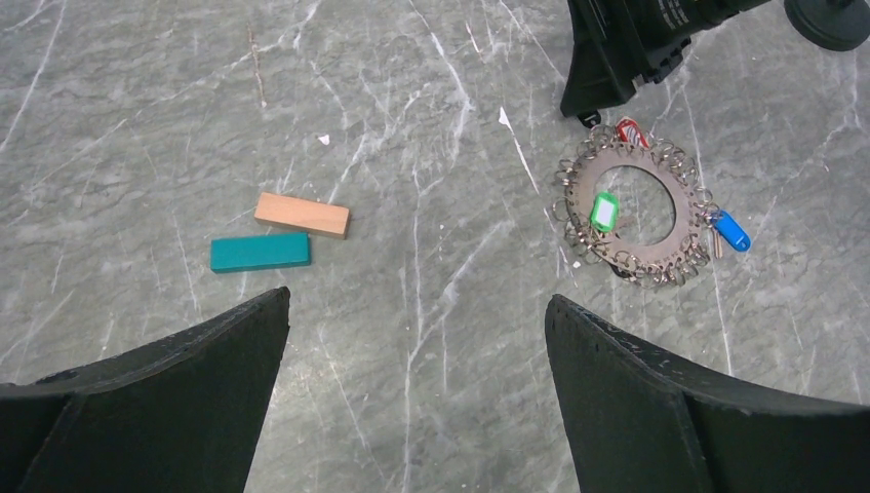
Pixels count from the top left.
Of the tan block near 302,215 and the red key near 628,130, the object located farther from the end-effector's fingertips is the red key.
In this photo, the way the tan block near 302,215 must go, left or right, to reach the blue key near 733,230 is right.
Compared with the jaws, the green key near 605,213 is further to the right in the image.
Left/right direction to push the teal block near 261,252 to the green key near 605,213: right.
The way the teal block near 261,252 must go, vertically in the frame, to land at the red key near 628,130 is up.
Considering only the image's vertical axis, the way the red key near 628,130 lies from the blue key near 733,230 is up.
